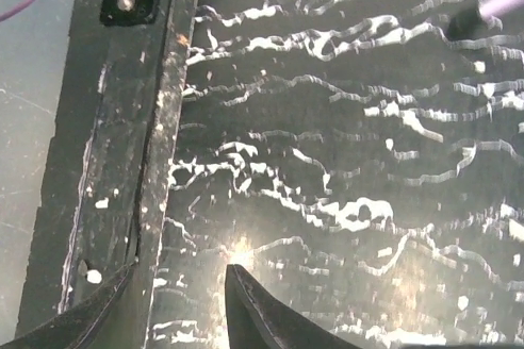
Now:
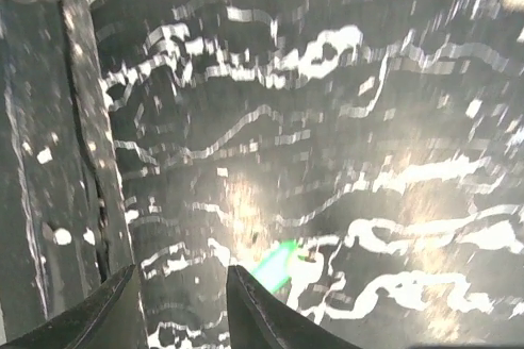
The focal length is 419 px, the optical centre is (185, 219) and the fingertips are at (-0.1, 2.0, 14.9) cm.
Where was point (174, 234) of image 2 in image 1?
[190, 311]
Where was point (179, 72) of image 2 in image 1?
[238, 181]
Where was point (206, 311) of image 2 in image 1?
out of view
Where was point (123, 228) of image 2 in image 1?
[147, 288]
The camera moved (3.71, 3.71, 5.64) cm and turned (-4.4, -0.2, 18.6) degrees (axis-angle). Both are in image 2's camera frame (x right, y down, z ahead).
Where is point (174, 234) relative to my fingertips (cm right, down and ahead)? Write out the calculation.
In image 1: (190, 311)
Lens distortion: small
Corrected for the turn = (190, 311) rotated by (4.4, 0.2, -18.6) degrees = (215, 272)
Parallax in x = 215 - 174 = 41 px
Pixels from centre = 215 - 185 = 30 px
Depth = (focal length * move right - pixels from centre * move ahead) / parallax = (419 * 3.71 - 30 * 5.64) / 41 = (1554.49 - 169.2) / 41 = 1385.29 / 41 = 33.8 cm
Right of the camera = (x - centre x) * depth / focal length = (174 - 185) * 33.8 / 419 = -0.9 cm
Down from the camera = (y - centre y) * depth / focal length = (234 - 219) * 33.8 / 419 = 1.2 cm
From the fingertips = (right, down, depth) - fingertips = (-0.9, 1.2, 33.8) - (-0.1, 2.0, 14.9) = (-0.8, -0.8, 18.9) cm
Would closing now pinch that exact spot? no
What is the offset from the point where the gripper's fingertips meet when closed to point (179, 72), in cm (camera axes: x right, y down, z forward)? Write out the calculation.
In image 1: (238, 181)
Lens distortion: small
Corrected for the turn = (238, 181) rotated by (4.4, 0.2, -18.6) degrees = (220, 133)
Parallax in y = 133 - 72 = 61 px
Pixels from centre = 133 - 219 = -86 px
Depth = (focal length * move down - pixels from centre * move ahead) / parallax = (419 * 3.71 - (-86) * 5.64) / 61 = (1554.49 - (-485.04)) / 61 = 2039.53 / 61 = 33.4 cm
Right of the camera = (x - centre x) * depth / focal length = (179 - 185) * 33.4 / 419 = -0.5 cm
Down from the camera = (y - centre y) * depth / focal length = (72 - 219) * 33.4 / 419 = -11.7 cm
From the fingertips = (right, down, depth) - fingertips = (-0.5, -11.7, 33.4) - (-0.1, 2.0, 14.9) = (-0.4, -13.7, 18.5) cm
Would closing now pinch that exact spot? no
